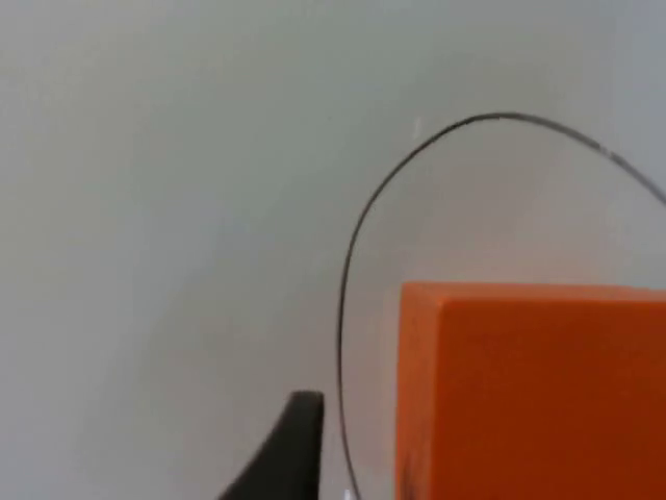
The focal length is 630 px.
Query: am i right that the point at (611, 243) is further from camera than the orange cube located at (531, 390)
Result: Yes.
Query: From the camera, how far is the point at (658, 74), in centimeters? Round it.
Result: 15 cm.
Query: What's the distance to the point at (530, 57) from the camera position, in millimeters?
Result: 148 mm.
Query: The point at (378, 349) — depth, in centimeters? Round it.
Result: 15 cm.
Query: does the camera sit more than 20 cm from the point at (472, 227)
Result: No.
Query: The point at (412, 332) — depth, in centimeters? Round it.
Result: 12 cm.
